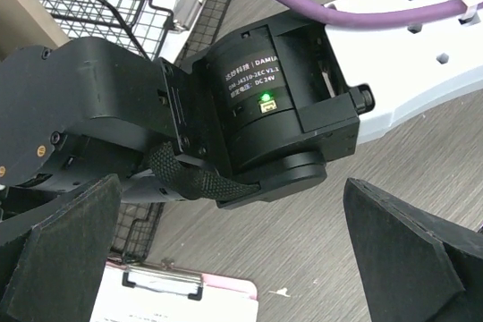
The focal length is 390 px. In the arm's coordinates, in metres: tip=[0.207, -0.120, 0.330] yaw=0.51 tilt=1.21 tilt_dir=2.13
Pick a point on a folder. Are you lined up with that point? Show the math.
Folder: pixel (166, 309)
Spot straight below the gripper: (239, 199)
Offset right in the image ≈ -0.118 m
Offset up in the image ≈ -0.072 m
Image right, in the arm's axes = (cos(yaw), sin(yaw)) = (cos(0.51), sin(0.51)) = (0.873, 0.488)
Image up, in the arm's axes = (-sin(yaw), cos(yaw)) = (-0.488, 0.873)
Move = offset right × image right + offset up × image up = -0.118 × (0.873, 0.488) + (-0.072) × (-0.488, 0.873) = (-0.068, -0.120) m
New position = tip + move = (0.207, -0.120) + (-0.068, -0.120) = (0.139, -0.240) m
Length of the move = √((-0.068)² + (-0.120)²) = 0.138 m
Lined up (within 0.02 m)? 0.138 ≥ 0.02, so no
